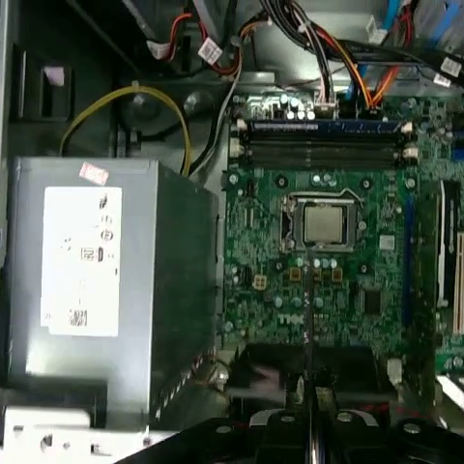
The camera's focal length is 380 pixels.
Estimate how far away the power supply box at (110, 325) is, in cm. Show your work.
True size ≈ 13.9 cm
Endpoints: (108, 426), (114, 159)
Apparent size = sqrt((114 - 108)^2 + (426 - 159)^2) = 267 px
Depth = focal length * true size / apparent size = 380 * 13.9 / 267 = 19.8 cm
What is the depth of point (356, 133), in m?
0.332
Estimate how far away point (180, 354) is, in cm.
24.9
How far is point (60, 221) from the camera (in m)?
0.205
